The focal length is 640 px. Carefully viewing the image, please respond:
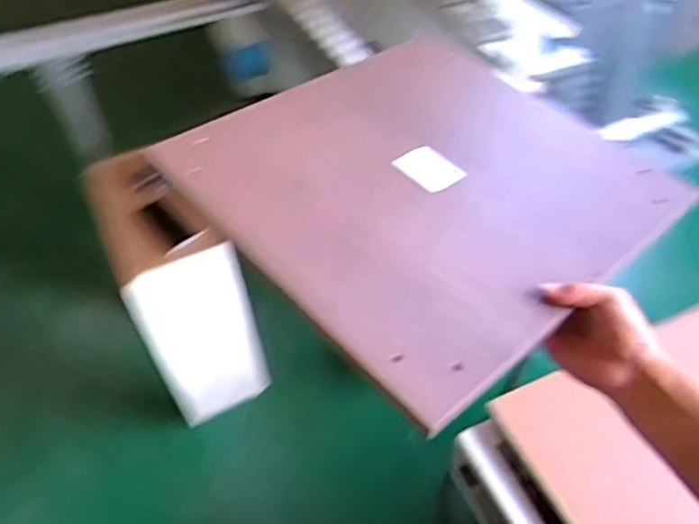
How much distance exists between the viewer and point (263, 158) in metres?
0.650

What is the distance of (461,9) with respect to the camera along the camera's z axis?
1.063 m

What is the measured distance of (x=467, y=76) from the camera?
75.2 centimetres

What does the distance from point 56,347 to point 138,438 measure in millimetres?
312

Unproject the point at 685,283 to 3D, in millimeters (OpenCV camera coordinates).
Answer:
(912, 57, 1705)

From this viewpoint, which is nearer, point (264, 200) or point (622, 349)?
point (622, 349)

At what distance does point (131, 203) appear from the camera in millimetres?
1310

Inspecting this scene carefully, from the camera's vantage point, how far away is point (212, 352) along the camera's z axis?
1.453 meters

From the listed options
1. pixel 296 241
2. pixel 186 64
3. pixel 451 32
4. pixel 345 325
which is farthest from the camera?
pixel 186 64

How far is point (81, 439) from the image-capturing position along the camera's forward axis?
159.8 centimetres

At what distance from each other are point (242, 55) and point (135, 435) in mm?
1082

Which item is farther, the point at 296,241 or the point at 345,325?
the point at 296,241

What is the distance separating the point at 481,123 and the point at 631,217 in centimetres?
18.5

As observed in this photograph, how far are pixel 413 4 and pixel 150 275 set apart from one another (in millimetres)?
713

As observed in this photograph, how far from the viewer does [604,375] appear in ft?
1.741

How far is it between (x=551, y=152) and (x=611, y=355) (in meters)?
0.240

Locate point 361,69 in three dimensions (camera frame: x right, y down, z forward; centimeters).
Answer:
(1.5, -23.1, 76.6)

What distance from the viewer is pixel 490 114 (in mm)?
699

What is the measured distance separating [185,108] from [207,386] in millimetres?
859

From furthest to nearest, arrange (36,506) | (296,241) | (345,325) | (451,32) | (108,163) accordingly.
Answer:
1. (36,506)
2. (108,163)
3. (451,32)
4. (296,241)
5. (345,325)

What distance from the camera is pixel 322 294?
20.73 inches

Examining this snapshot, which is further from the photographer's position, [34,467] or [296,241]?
[34,467]

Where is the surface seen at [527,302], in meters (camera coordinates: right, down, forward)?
(0.152, 0.035, 0.540)
